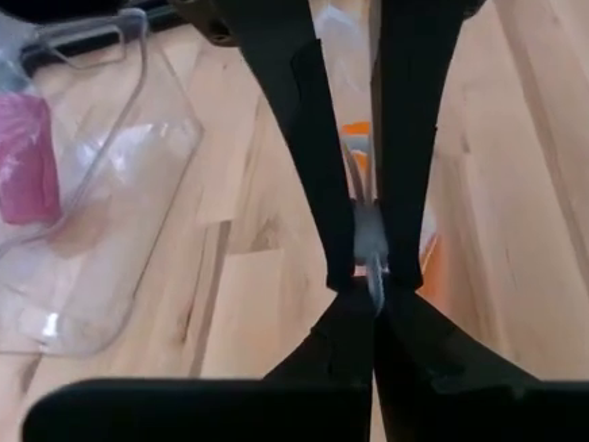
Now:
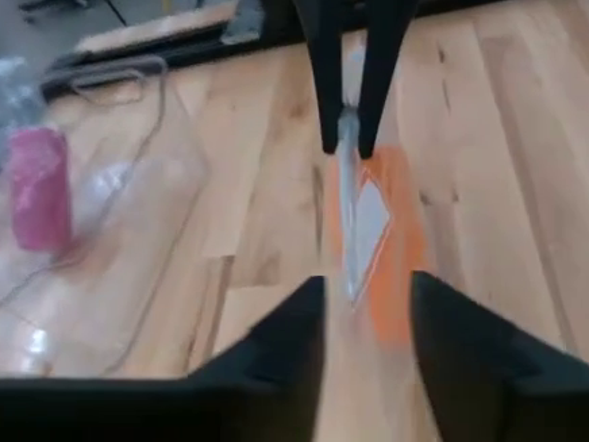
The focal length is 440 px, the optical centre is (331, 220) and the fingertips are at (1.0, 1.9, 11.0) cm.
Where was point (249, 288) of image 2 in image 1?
[248, 254]
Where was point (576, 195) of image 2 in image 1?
out of view
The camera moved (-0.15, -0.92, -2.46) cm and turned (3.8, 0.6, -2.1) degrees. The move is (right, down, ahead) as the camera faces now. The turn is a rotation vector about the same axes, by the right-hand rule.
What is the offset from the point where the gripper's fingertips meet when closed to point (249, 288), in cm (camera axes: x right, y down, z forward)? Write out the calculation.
In image 1: (248, 254)
Lens distortion: small
Corrected for the turn = (248, 254) rotated by (-3.8, -0.6, 2.1) degrees = (241, 280)
Parallax in x = 241 − 249 = -8 px, too small to triangulate
Depth by eye ≈ 33.8 cm
Right of the camera = (x − centre x) × depth / focal length = (249 − 331) × 33.8 / 440 = -6.3 cm
Down from the camera = (y − centre y) × depth / focal length = (288 − 220) × 33.8 / 440 = 5.2 cm
Offset = (right, down, depth) − fingertips = (-6.3, 5.2, 33.8) − (1.0, 1.9, 11.0) = (-7.3, 3.3, 22.8) cm
Between the fingers? no
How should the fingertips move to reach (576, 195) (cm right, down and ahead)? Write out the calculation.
In image 1: out of view, so can't triangulate
Depth by eye ≈ 31.6 cm
Right of the camera = (x − centre x) × depth / focal length = (576 − 331) × 31.6 / 440 = 17.6 cm
Down from the camera = (y − centre y) × depth / focal length = (195 − 220) × 31.6 / 440 = -1.8 cm
Offset = (right, down, depth) − fingertips = (17.6, -1.8, 31.6) − (1.0, 1.9, 11.0) = (16.6, -3.7, 20.6) cm
Between the fingers? no
